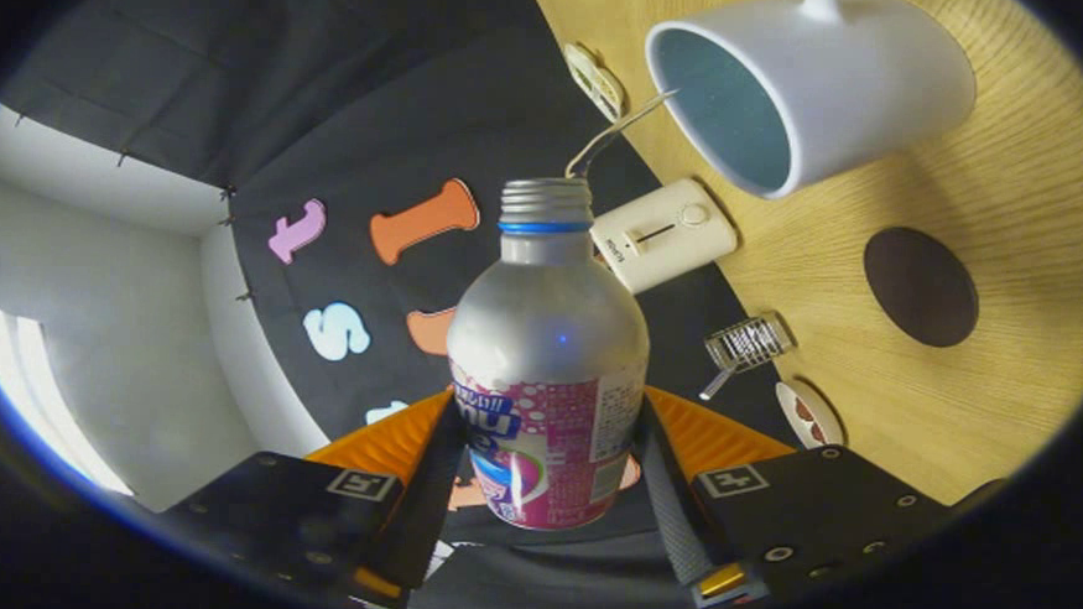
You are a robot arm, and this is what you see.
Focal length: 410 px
### Is the cup's pixel x-coordinate less than half the image width?
1: no
2: yes
1

### If the robot pushed the bottle seen at 551,345 sideways toward the cup, would it push to the left or right, as seen by the camera?
1: left
2: right
2

### If the photo is cropped starting at the lower edge, would the bottle seen at 551,345 be removed before the cup?
1: no
2: yes
2

### If a banner gradually covered the image from the top down, which of the bottle seen at 551,345 or the cup would be hidden first?
1: the bottle
2: the cup
2

